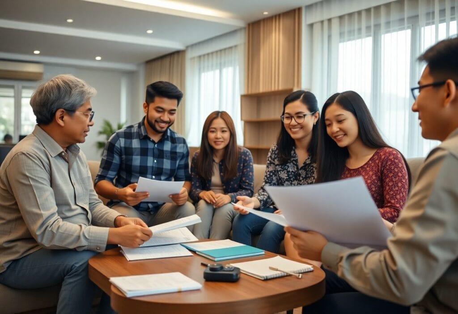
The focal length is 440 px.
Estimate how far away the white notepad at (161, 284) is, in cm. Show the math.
Opposite edges: (116, 287), (196, 281)
Real size ≈ 23.7 cm
Size in pixels = √((196 - 116)² + (287 - 281)²) = 80 px
Distance = focal length · real size / size in pixels = 440 · 23.7 / 80 = 130.3 cm
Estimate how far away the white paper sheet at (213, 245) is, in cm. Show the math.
Opposite edges: (188, 249), (242, 243)
Real size ≈ 23.8 cm
Size in pixels = √((242 - 188)² + (249 - 243)²) = 54 px
Distance = focal length · real size / size in pixels = 440 · 23.8 / 54 = 193.9 cm
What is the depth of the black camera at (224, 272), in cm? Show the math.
Opposite edges: (203, 272), (240, 273)
Real size ≈ 11.6 cm
Size in pixels = √((240 - 203)² + (273 - 272)²) = 37 px
Distance = focal length · real size / size in pixels = 440 · 11.6 / 37 = 137.9 cm
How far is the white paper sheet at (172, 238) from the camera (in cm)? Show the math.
Opposite edges: (139, 246), (197, 239)
Real size ≈ 26.3 cm
Size in pixels = √((197 - 139)² + (246 - 239)²) = 58 px
Distance = focal length · real size / size in pixels = 440 · 26.3 / 58 = 199.5 cm
